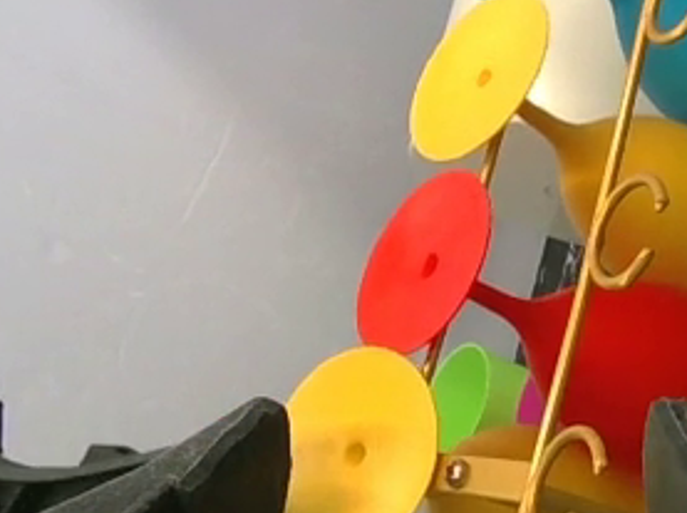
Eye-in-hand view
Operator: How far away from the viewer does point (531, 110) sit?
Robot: 379 millimeters
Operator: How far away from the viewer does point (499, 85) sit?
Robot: 359 millimeters
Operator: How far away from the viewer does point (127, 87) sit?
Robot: 849 millimeters
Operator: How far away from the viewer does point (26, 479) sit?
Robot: 325 millimeters
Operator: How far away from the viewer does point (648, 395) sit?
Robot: 370 millimeters
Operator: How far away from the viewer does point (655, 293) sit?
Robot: 383 millimeters
